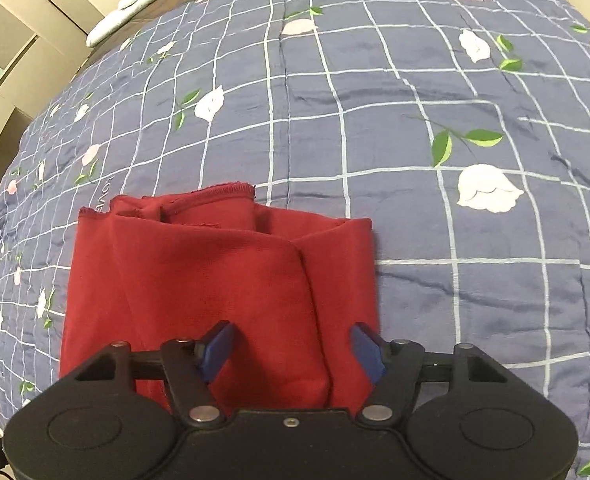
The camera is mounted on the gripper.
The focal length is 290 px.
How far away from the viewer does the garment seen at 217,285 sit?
It's roughly 5.7 in from the lens.
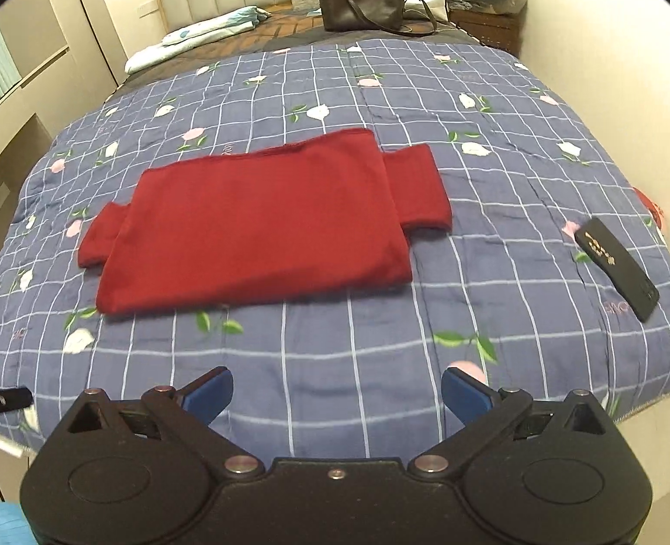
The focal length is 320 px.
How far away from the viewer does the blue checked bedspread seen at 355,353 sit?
It's roughly 12.0 in from the lens.
